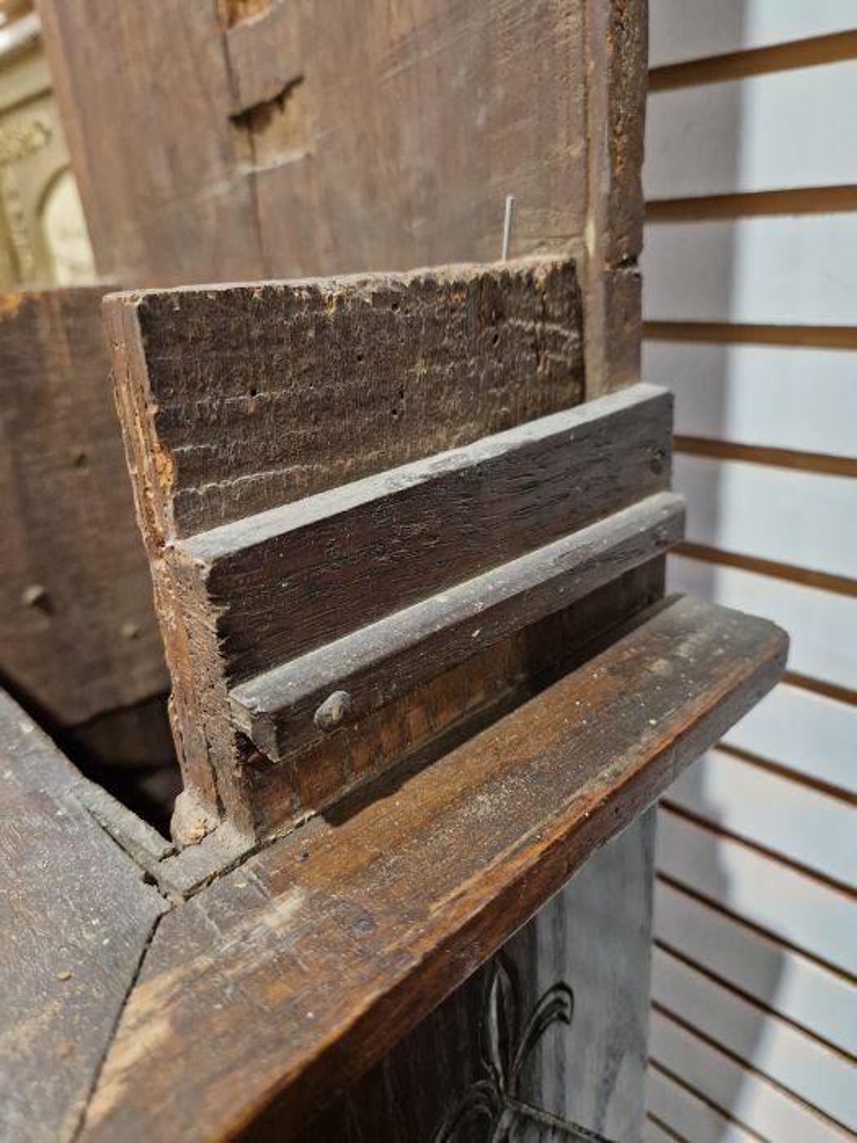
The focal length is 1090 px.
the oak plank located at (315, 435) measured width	0.21 m
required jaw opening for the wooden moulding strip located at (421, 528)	0.05 m
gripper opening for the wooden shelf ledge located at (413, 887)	0.07 m
